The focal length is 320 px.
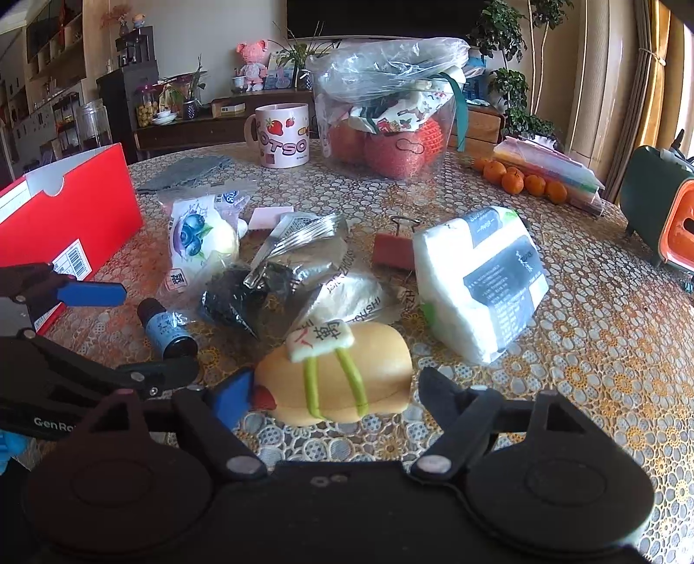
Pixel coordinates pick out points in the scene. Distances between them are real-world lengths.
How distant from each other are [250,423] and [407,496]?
12.7cm

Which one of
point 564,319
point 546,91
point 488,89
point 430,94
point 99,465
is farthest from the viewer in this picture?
point 488,89

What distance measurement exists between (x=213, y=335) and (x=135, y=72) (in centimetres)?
270.1

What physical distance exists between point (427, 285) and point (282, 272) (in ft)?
0.272

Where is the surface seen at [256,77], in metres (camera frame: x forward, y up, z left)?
(1.701, 1.425, 0.549)

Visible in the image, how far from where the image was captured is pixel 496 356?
0.179 metres

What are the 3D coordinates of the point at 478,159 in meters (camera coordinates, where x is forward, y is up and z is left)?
(0.450, 0.218, -0.220)

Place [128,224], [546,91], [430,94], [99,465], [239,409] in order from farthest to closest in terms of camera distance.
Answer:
1. [546,91]
2. [430,94]
3. [128,224]
4. [239,409]
5. [99,465]

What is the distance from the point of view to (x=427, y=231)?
0.556 feet

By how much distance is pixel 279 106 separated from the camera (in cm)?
44.9

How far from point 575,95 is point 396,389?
1816 millimetres

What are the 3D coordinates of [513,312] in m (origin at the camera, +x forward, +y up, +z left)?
(0.177, -0.010, -0.105)

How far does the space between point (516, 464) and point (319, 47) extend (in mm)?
2120

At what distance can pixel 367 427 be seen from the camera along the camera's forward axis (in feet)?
0.513

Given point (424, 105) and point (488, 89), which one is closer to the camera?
point (424, 105)

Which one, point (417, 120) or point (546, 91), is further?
point (546, 91)

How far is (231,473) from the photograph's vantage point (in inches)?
2.07

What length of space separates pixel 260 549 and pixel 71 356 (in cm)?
12.8

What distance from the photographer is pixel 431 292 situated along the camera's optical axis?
17.6 cm

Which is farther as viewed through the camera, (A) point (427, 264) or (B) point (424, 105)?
(B) point (424, 105)

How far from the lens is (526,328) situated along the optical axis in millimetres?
208

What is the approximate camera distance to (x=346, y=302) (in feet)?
0.612

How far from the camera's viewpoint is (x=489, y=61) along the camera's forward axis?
4.165ft
